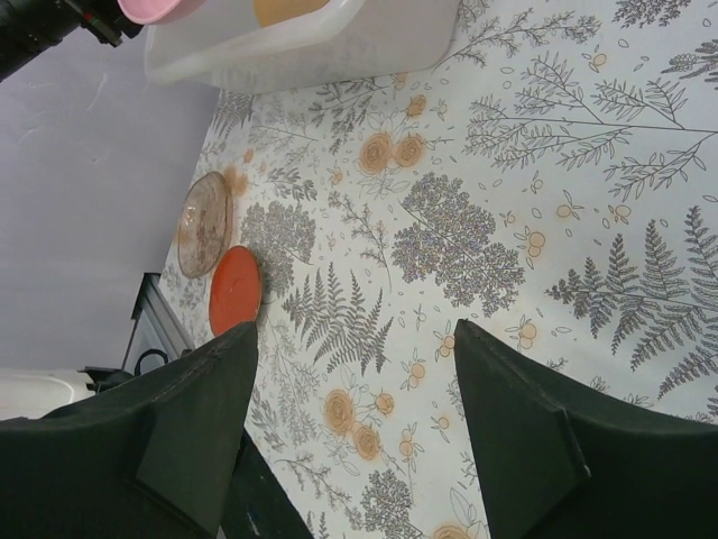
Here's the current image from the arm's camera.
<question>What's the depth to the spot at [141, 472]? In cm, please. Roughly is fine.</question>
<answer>7 cm</answer>
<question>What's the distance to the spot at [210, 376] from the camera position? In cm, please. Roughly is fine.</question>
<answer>10 cm</answer>
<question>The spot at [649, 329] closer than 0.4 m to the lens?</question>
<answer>yes</answer>
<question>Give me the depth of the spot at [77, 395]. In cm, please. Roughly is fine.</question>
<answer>45 cm</answer>
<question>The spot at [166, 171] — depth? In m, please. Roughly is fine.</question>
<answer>0.70 m</answer>
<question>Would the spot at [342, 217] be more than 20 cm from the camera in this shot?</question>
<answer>yes</answer>
